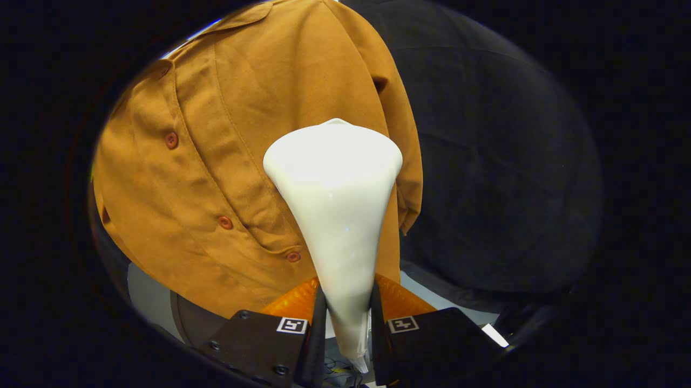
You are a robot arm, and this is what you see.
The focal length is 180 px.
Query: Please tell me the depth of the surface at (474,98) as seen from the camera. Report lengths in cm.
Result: 30.8 cm.
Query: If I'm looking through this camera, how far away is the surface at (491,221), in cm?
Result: 43.9 cm.
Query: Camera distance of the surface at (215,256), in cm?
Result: 14.0 cm.
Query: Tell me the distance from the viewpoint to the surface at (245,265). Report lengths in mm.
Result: 157 mm.
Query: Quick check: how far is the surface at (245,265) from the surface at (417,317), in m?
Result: 0.174 m.
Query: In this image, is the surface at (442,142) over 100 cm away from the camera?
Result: No.
